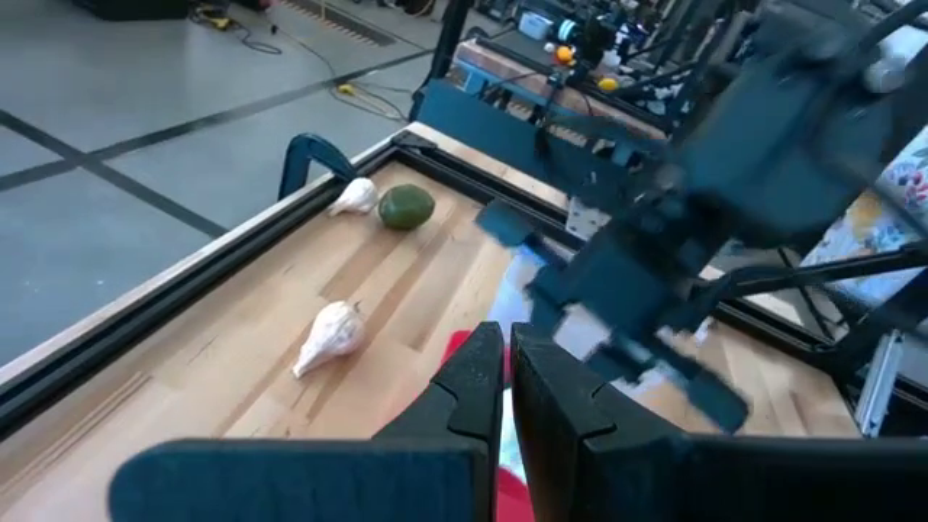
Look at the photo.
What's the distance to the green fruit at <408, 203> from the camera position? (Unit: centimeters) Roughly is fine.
The camera sees the green fruit at <408, 203> at a depth of 56 centimeters.

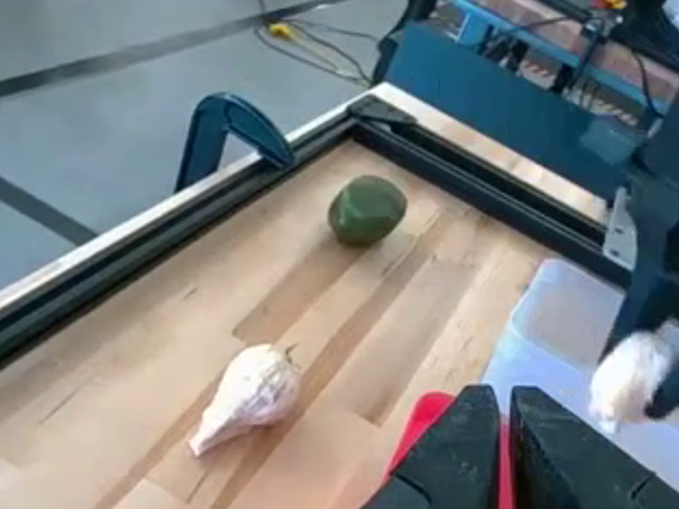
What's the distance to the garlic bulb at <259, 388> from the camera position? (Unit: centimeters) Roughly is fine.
The camera sees the garlic bulb at <259, 388> at a depth of 38 centimeters.

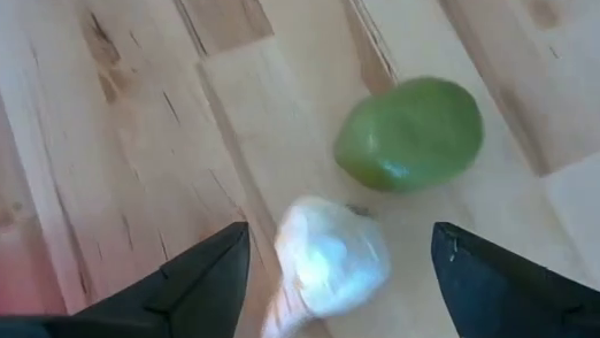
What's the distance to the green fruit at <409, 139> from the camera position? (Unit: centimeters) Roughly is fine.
The camera sees the green fruit at <409, 139> at a depth of 14 centimeters.

